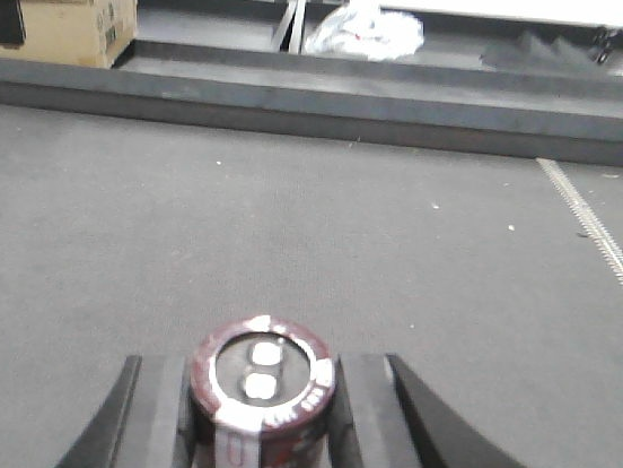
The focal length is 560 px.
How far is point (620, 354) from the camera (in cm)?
53.8
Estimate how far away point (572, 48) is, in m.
1.580
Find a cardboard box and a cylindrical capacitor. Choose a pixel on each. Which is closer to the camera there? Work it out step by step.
Cardboard box: at (70, 27), depth: about 85.8 cm
Cylindrical capacitor: at (263, 372), depth: about 10.9 cm
Depths: 10.9 < 85.8
Closer to the camera: cylindrical capacitor
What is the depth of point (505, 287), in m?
0.610
